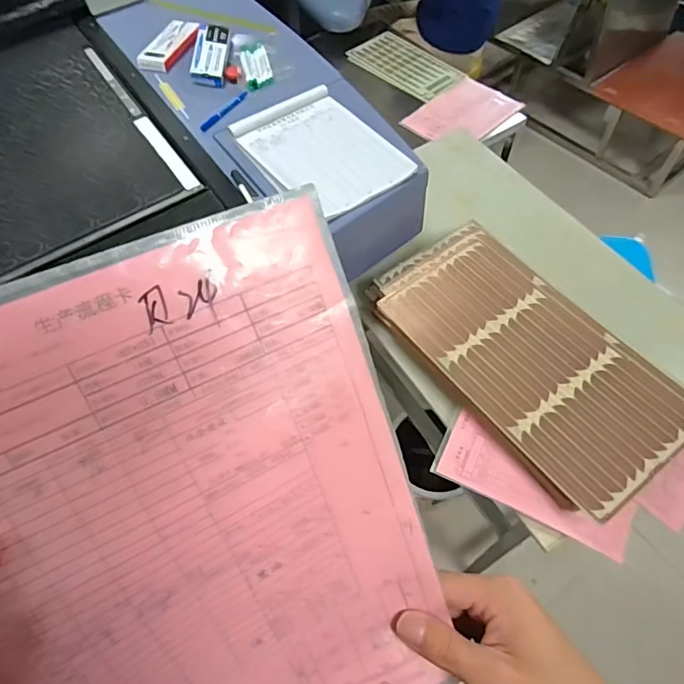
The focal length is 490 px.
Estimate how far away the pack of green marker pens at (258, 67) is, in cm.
109.4
